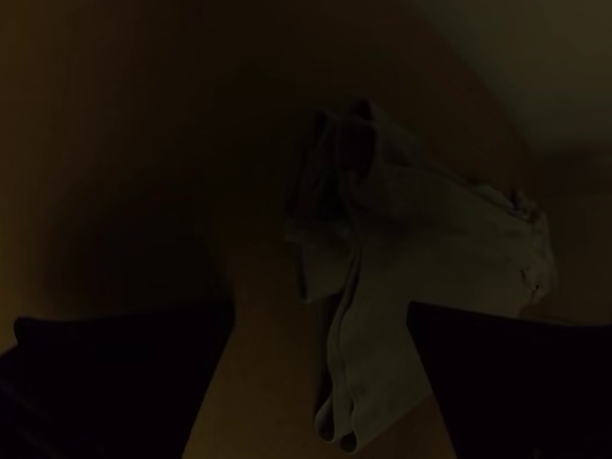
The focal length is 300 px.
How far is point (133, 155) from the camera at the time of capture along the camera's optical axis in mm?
95

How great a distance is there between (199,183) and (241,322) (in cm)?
6.0

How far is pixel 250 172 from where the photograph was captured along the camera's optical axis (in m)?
0.125

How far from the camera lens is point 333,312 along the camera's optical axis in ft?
0.471

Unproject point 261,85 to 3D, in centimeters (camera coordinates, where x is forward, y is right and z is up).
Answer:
(13.0, -2.2, 7.0)

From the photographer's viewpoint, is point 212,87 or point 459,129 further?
point 459,129

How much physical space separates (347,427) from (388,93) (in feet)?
0.745

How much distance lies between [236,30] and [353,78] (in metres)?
0.082

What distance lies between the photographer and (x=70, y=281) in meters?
0.078

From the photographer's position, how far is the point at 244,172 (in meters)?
0.124

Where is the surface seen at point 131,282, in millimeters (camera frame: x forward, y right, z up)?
(93, -64, -19)

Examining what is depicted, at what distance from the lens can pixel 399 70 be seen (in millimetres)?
208

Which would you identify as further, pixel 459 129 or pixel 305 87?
pixel 459 129

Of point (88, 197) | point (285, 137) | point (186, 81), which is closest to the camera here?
point (88, 197)

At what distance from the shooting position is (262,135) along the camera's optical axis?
130mm

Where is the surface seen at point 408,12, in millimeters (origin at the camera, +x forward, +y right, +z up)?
(239, 107, 237)

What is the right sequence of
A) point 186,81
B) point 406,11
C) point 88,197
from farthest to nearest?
point 406,11 → point 186,81 → point 88,197

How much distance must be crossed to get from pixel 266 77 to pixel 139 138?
7.0 cm

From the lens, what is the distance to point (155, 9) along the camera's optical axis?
9.5cm

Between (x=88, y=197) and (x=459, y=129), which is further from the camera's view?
(x=459, y=129)

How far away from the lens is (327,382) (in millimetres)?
146

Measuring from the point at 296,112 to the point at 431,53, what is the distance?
22.2 centimetres

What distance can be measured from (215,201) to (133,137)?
0.143ft
